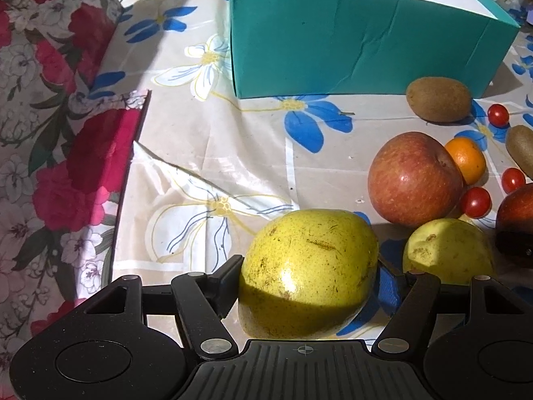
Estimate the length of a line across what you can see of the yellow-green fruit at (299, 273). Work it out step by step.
Actual span: about 5.3 cm
Endpoints: (241, 272), (374, 276)
Apparent span = sqrt((374 - 241)^2 + (276 - 272)^2) = 133 px
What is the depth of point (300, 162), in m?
0.231
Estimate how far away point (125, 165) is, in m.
0.210
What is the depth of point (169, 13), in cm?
34.2
